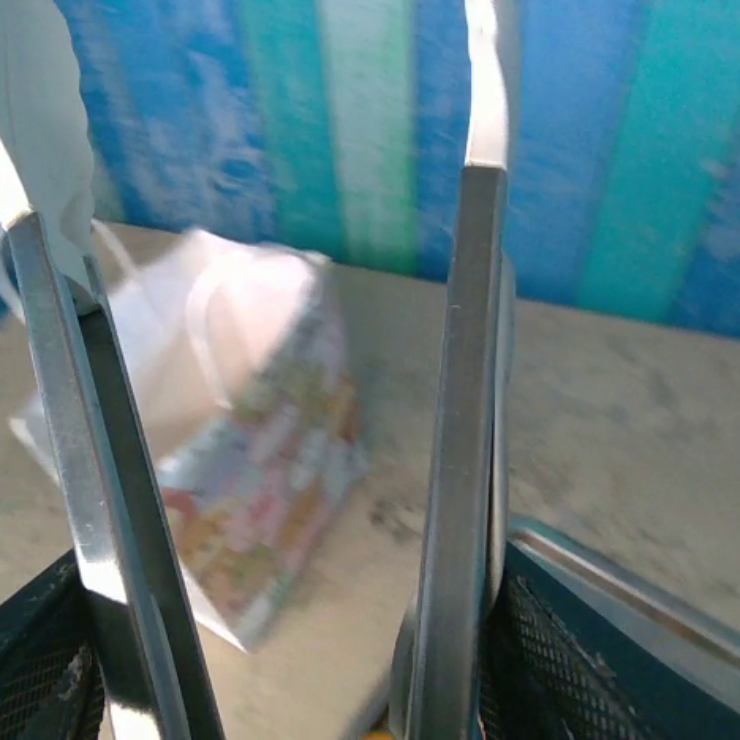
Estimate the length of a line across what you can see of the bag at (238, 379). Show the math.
Physical size ≈ 31.0 cm
Edges: (209, 233), (283, 597)
Size in pixels = √((283 − 209)² + (597 − 233)²) = 371 px
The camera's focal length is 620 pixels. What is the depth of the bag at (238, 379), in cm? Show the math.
Depth = focal length × physical size / size in pixels = 620 × 31.0 / 371 = 51.8 cm
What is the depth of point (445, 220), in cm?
71.8
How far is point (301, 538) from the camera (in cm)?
51.9
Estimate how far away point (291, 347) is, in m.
0.395
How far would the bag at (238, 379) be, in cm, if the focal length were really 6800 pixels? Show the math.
Depth = focal length × physical size / size in pixels = 6800 × 31.0 / 371 = 568.2 cm
